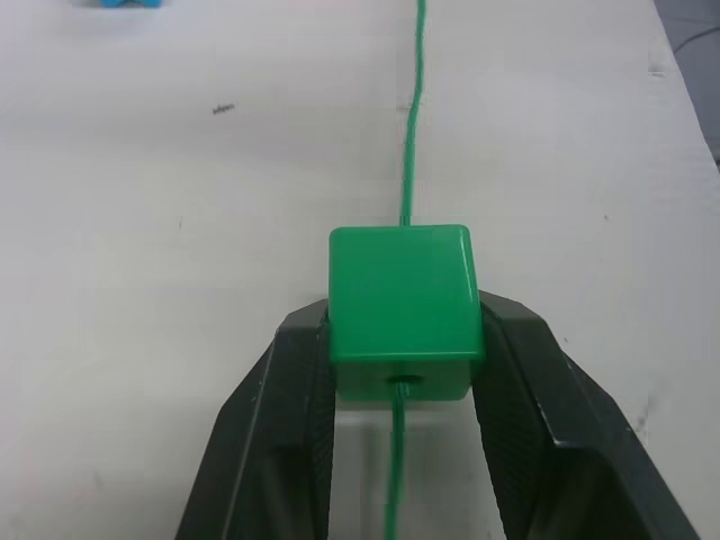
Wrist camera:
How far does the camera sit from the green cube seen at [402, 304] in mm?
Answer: roughly 83 millimetres
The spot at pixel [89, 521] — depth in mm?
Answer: roughly 94 millimetres
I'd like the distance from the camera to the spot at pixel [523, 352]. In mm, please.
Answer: roughly 68 millimetres
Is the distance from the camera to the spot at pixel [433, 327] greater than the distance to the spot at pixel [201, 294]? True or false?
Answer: false
